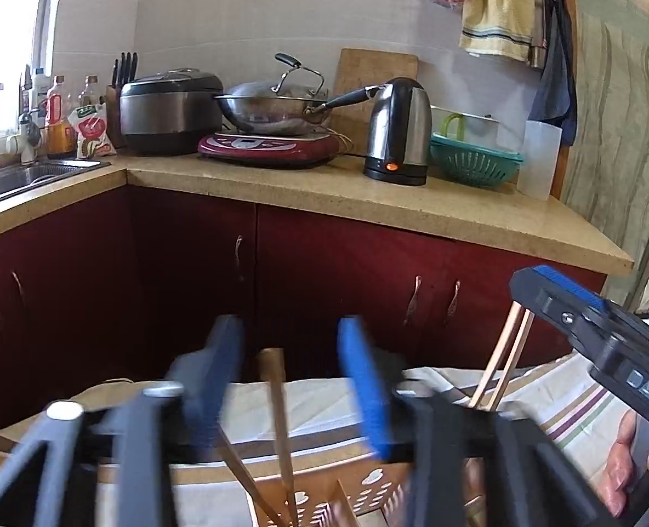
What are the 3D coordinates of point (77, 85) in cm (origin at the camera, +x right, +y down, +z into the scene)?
(-79.5, -57.3, 76.3)

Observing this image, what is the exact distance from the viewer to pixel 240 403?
1.332ft

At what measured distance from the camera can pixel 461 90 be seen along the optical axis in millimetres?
926

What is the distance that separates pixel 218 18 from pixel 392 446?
1418mm

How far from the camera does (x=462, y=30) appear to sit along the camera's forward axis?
2.608 feet

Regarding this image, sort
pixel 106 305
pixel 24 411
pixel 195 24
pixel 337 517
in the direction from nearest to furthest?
1. pixel 337 517
2. pixel 24 411
3. pixel 106 305
4. pixel 195 24

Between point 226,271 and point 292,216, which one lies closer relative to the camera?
point 292,216

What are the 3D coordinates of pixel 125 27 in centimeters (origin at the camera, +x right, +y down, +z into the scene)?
(-86.0, -104.3, 102.3)

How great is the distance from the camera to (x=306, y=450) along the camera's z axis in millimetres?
351

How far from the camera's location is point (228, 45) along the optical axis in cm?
104.6

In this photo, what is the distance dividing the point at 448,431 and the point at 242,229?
645mm

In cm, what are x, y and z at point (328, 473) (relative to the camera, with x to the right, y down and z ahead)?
(0.5, 13.6, 18.9)

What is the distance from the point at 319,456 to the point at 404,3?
120.8cm

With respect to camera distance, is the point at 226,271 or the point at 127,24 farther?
the point at 127,24

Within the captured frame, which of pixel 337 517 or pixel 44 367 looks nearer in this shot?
pixel 337 517

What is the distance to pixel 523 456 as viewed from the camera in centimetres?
5.5

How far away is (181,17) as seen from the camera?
1.029 metres

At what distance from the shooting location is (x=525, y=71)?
830 millimetres

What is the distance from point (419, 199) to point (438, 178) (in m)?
0.265

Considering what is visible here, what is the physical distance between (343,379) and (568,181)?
135.9cm

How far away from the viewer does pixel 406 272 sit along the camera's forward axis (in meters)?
0.606

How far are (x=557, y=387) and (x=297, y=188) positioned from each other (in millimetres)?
585

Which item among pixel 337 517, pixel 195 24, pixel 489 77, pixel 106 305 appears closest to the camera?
pixel 337 517
